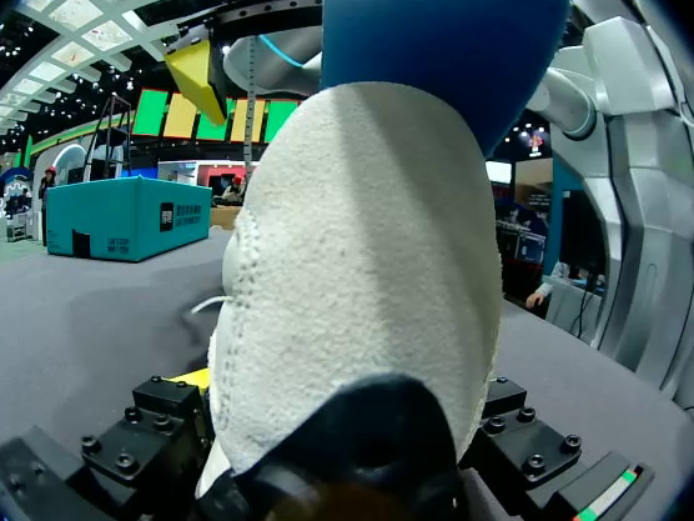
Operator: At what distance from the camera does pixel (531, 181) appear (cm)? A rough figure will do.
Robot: about 343 centimeters
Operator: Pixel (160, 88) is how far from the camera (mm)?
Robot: about 3621 millimeters
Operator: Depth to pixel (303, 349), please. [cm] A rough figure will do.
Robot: about 4 centimeters
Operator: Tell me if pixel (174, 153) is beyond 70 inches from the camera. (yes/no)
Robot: yes
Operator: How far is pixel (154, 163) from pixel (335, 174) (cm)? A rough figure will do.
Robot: about 584 centimeters
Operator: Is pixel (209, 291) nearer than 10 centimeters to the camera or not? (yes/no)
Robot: no
